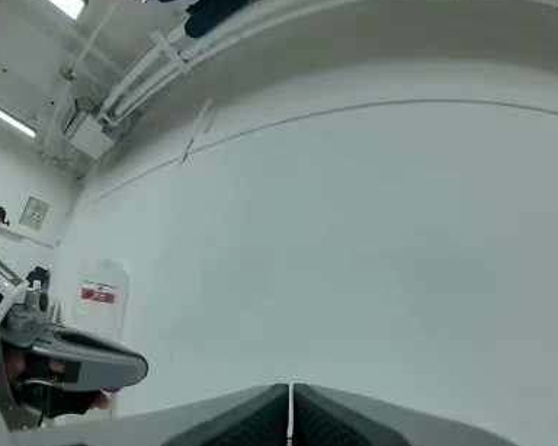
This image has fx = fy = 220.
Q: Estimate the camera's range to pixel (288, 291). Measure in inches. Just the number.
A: 26.4
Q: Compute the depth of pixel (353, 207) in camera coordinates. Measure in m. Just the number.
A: 0.712
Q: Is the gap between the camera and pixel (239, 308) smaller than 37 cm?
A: No
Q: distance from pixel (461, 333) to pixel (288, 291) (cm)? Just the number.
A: 50.4
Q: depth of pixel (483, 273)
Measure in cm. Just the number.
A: 43.2
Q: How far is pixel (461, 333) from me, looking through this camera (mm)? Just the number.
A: 390
